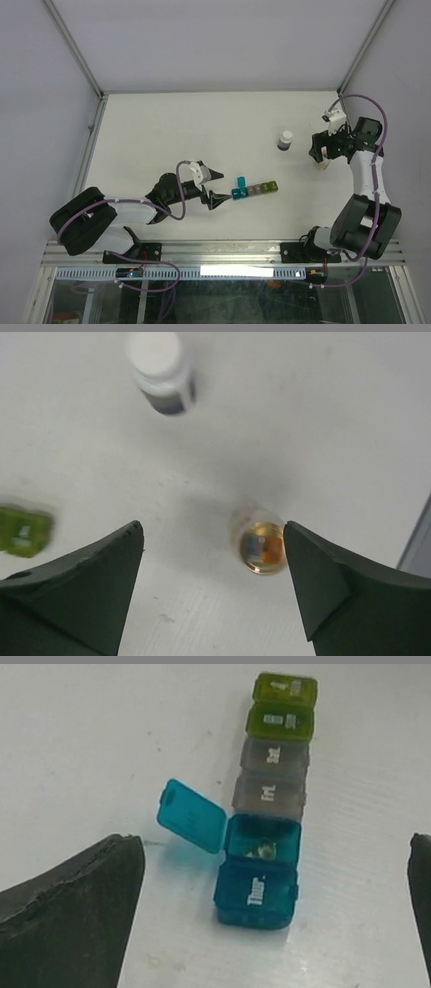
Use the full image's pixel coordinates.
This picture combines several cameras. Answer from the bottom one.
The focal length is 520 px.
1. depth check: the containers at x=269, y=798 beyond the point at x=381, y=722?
no
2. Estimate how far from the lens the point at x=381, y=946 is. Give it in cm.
25.9 cm
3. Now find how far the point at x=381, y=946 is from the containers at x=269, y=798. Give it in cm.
9.6 cm
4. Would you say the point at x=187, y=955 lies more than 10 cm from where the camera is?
yes
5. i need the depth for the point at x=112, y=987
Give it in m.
0.134 m
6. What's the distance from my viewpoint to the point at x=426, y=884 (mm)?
129 mm
